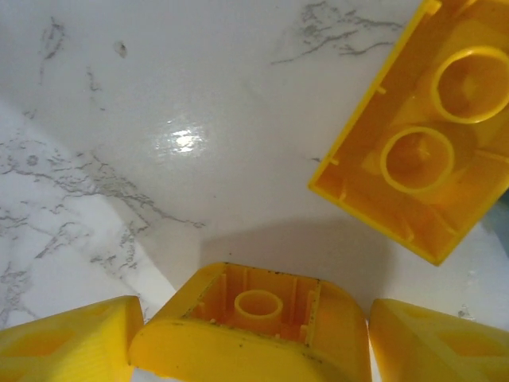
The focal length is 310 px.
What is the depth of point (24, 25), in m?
0.104
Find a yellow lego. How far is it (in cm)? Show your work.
Location: (205, 321)
Edges: (149, 322), (364, 322)
Apparent span = 364 - 149 = 215 px
Real span ~ 5.8 cm
Distance = focal length * real span / apparent span = 310 * 5.8 / 215 = 8.4 cm
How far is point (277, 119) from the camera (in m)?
0.088
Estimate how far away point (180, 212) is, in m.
0.105
